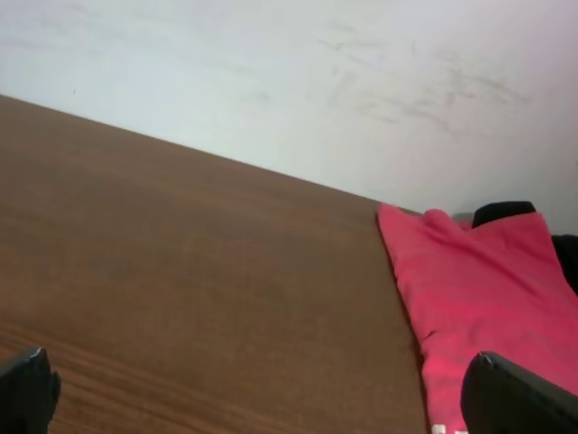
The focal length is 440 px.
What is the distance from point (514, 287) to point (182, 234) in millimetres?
354

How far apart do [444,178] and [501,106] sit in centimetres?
11.3

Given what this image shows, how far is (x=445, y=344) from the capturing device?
1.252ft

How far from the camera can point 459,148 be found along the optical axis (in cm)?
59.7

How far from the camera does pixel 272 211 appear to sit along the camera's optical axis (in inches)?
20.71

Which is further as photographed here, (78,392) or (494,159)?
(494,159)

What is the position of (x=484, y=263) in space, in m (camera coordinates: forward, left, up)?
(0.516, -0.221, -0.052)

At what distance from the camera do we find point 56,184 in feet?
1.47

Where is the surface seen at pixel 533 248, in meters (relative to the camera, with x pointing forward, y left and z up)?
(0.540, -0.288, -0.037)

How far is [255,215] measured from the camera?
50.8 cm

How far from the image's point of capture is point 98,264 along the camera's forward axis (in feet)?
1.20

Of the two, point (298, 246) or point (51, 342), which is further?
point (298, 246)

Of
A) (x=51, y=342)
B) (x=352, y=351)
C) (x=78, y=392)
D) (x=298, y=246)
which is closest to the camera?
(x=78, y=392)

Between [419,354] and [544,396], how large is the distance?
32.2 centimetres

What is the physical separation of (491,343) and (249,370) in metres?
0.22

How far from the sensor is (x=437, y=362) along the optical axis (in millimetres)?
361

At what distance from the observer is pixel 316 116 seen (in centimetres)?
59.2

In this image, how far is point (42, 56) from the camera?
1.913 ft

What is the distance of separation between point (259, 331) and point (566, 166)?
483 mm

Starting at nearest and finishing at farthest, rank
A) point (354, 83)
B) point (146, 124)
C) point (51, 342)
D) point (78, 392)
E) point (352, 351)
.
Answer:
point (78, 392) < point (51, 342) < point (352, 351) < point (354, 83) < point (146, 124)

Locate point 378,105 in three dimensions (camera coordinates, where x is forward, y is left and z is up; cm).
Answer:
(57.9, -11.5, 14.5)

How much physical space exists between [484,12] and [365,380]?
43.5 cm

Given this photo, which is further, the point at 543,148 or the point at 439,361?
the point at 543,148
